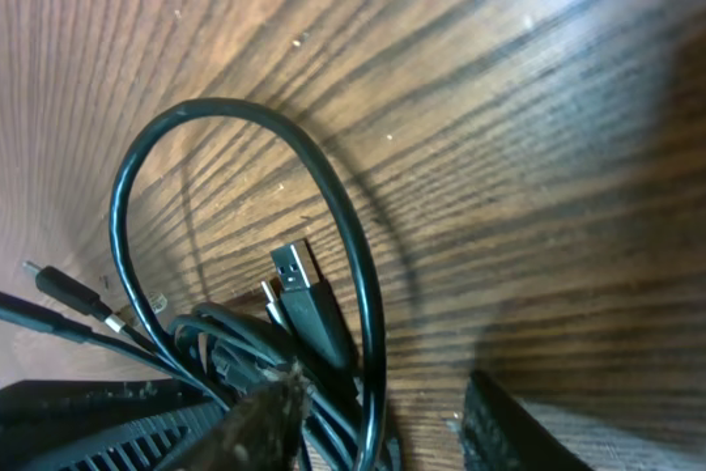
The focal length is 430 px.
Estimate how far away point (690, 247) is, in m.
0.07
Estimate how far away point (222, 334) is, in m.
0.14
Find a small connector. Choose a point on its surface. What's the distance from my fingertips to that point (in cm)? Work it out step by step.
Where the fingertips would meet: at (386, 389), depth ≈ 9.5 cm
Small connector: at (307, 300), depth ≈ 12.0 cm
Ahead = object depth − fingertip depth = 12.0 − 9.5 = 2.5 cm
Right of the fingertips ≈ -2.2 cm
Down from the fingertips ≈ -1.6 cm
Total distance = √(ahead² + right² + down²) = √(2.5² + (-2.2)² + (-1.6)²) = 3.7 cm
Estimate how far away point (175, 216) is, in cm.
16.1
